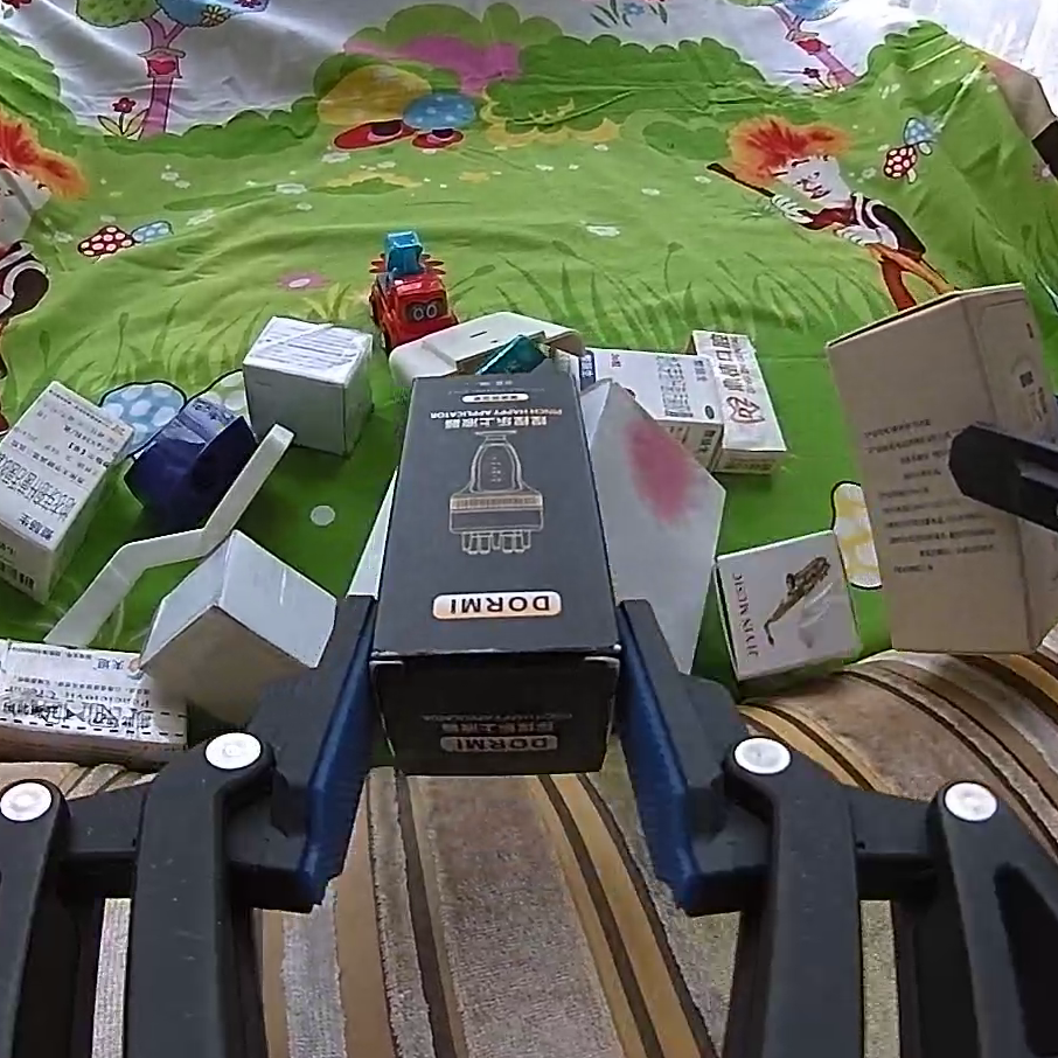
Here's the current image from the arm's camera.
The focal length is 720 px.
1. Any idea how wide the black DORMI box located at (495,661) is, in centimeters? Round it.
3 cm
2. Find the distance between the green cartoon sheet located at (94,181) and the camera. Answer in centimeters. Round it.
42 cm
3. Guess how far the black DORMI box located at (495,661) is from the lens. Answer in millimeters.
96 mm
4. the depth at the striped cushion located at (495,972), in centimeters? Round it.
11 cm
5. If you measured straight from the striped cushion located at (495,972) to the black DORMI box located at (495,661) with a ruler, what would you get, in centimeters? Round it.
7 cm
